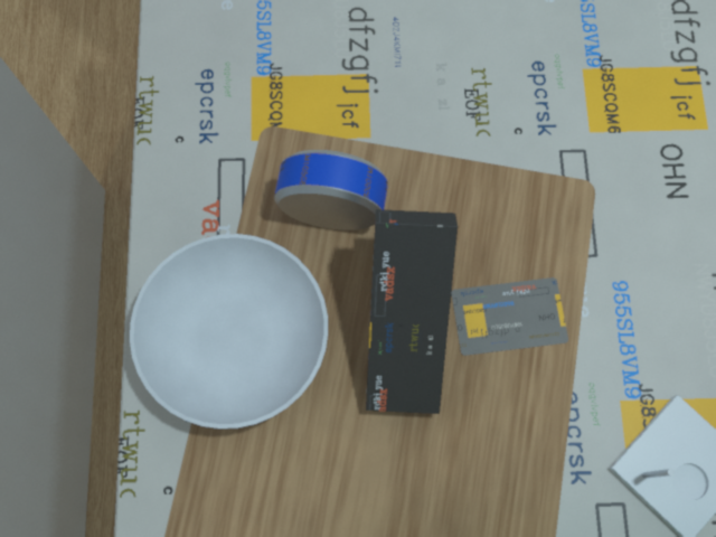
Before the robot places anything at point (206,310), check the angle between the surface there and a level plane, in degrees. about 3 deg
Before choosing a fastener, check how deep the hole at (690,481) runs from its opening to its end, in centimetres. about 0.4 centimeters
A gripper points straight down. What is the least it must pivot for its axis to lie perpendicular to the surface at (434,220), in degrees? about 46 deg
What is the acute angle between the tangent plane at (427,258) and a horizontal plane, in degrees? about 42 deg
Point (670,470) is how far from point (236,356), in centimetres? about 32.7 centimeters
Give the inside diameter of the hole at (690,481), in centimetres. about 2.7 centimeters
